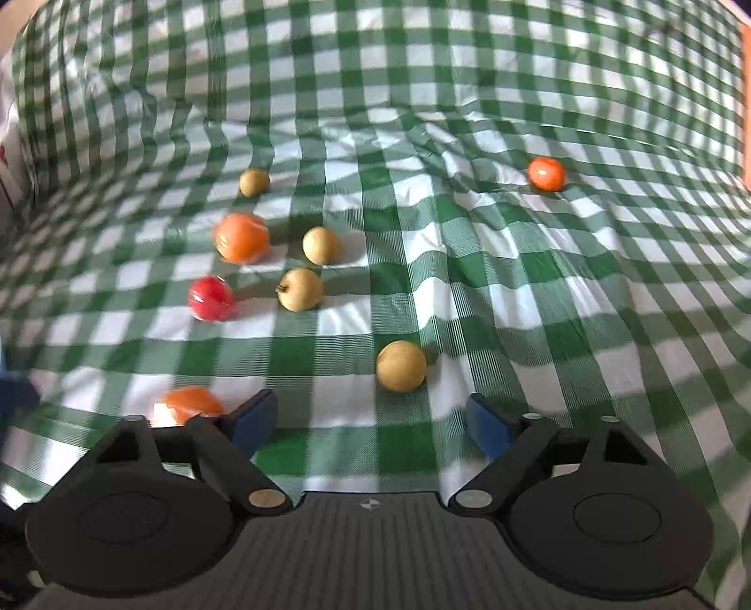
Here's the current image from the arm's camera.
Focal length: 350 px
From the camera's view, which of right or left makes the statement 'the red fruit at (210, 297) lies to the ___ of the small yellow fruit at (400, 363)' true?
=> left
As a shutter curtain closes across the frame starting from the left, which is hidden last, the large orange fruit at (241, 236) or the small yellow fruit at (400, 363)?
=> the small yellow fruit
